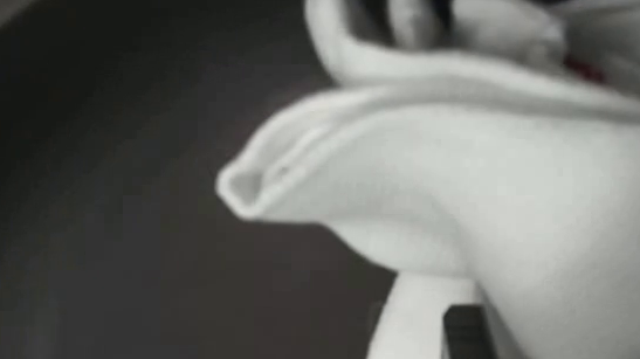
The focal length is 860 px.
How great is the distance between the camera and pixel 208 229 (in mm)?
201

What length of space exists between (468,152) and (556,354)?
0.036 metres

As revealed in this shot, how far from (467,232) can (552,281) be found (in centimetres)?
1.8

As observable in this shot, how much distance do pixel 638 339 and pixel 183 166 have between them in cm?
10.7

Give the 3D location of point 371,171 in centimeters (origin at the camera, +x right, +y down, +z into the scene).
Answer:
(0.9, -0.1, 15.0)

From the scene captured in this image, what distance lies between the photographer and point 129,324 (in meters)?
0.216

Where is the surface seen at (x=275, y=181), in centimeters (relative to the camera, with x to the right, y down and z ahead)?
(-0.8, 0.1, 15.5)

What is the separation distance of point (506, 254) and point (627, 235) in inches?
0.77

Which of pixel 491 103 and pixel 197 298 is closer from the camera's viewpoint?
pixel 491 103

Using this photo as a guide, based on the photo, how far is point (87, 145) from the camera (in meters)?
0.187

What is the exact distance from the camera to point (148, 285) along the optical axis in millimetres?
211

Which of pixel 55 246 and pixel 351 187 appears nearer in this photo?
pixel 351 187

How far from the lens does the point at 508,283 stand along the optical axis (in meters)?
0.139

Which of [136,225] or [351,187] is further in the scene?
[136,225]

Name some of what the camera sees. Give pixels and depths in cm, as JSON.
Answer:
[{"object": "towel", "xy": [573, 197], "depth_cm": 13.3}]

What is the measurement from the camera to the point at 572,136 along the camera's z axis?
133 millimetres

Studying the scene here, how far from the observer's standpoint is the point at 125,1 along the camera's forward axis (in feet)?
0.513

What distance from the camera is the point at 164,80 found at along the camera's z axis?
0.585 ft
